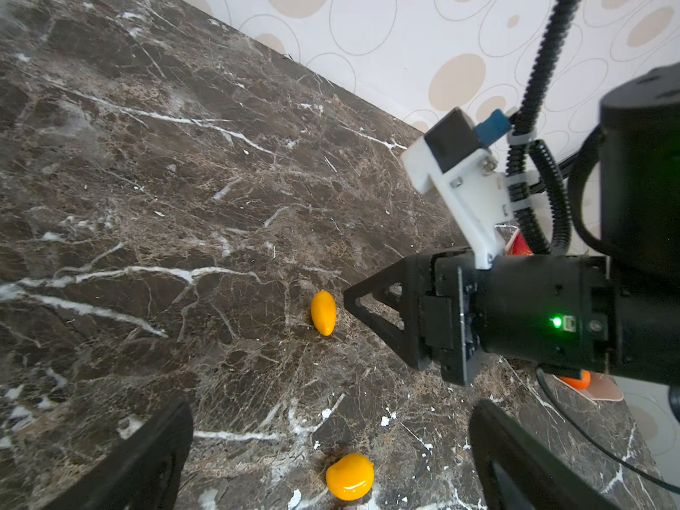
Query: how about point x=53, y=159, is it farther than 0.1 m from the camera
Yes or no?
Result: yes
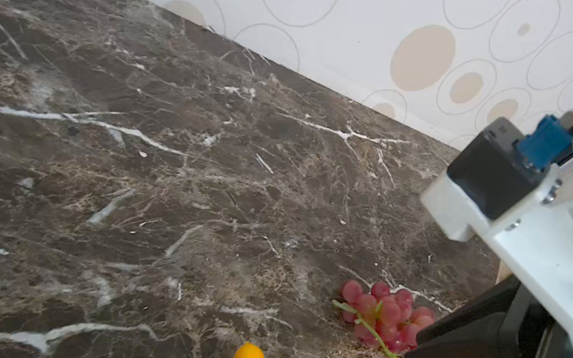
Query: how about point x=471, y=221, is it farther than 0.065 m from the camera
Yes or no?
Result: yes
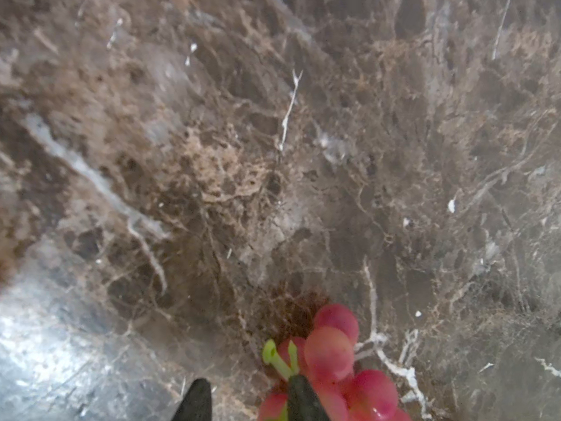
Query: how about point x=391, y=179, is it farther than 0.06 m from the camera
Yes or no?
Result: yes
